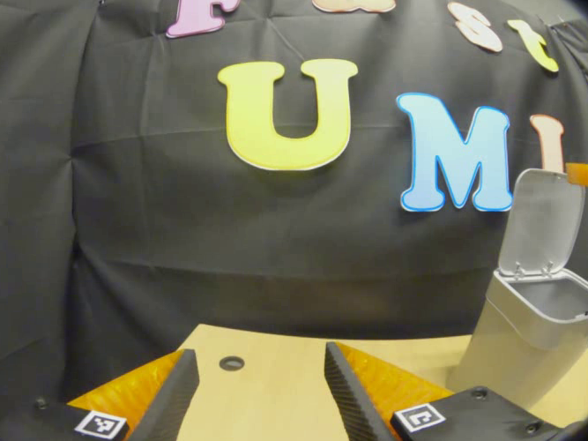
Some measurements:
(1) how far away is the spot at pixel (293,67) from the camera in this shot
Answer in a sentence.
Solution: The camera is separated from the spot at pixel (293,67) by 0.664m.
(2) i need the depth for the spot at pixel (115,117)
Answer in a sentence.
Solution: By my estimate, the spot at pixel (115,117) is 0.682m from the camera.
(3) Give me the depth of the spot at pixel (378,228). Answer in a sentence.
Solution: The picture puts the spot at pixel (378,228) at a depth of 0.700m.
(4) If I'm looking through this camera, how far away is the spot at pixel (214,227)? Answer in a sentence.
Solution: The spot at pixel (214,227) has a depth from the camera of 0.717m.
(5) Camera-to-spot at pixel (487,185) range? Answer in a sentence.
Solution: From the lens, the spot at pixel (487,185) is about 0.665m away.
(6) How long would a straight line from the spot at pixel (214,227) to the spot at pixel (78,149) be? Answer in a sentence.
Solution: distance from the spot at pixel (214,227) to the spot at pixel (78,149) is roughly 0.562m
